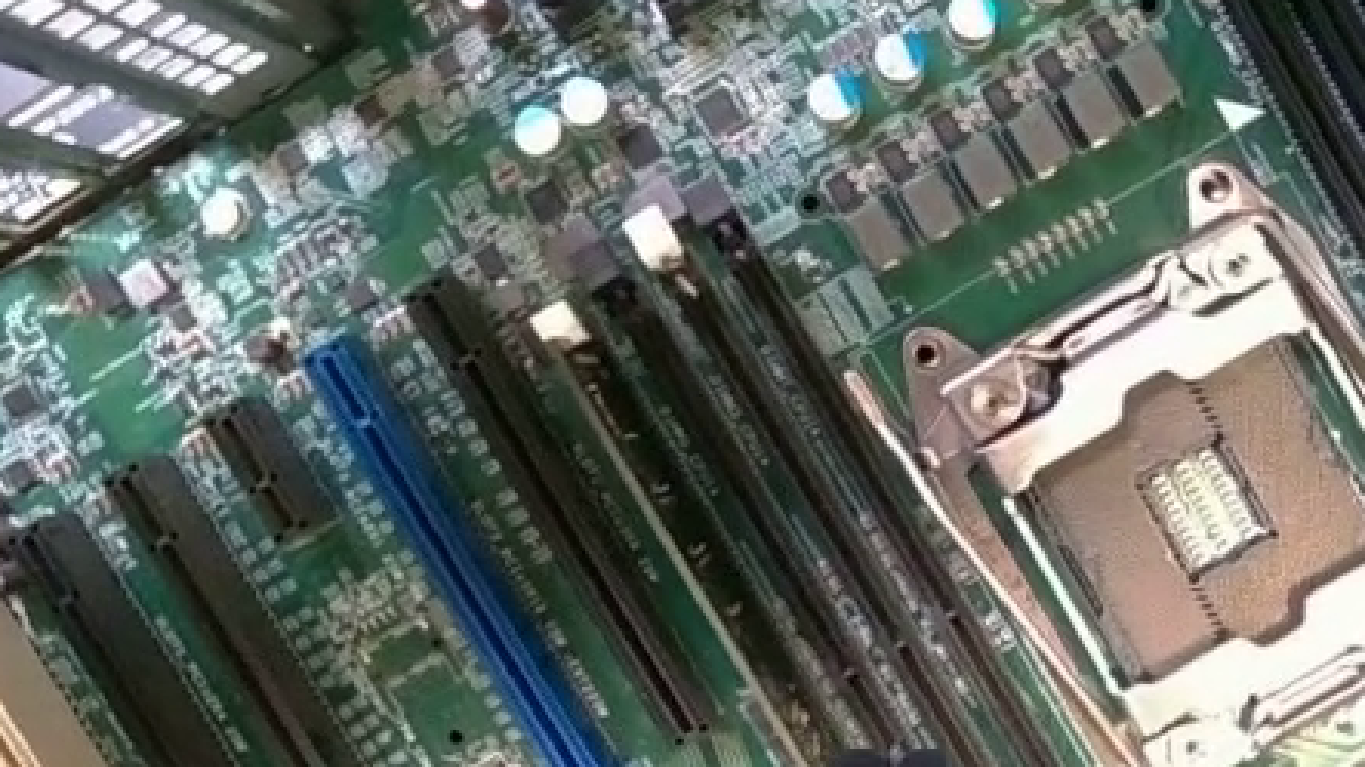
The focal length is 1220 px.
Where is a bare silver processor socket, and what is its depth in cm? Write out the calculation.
Position in the image: (1200, 525)
Opposite edges: (1077, 302), (1351, 708)
Size in the image = √((1351 − 1077)² + (708 − 302)²) = 490 px
Real size ≈ 8.5 cm
Distance = focal length × real size / size in the image = 1220 × 8.5 / 490 = 21.2 cm
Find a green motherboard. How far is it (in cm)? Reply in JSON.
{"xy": [830, 152], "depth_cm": 20.7}
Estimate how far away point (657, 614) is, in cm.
21.1
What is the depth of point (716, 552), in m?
0.21
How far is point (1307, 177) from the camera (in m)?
0.21
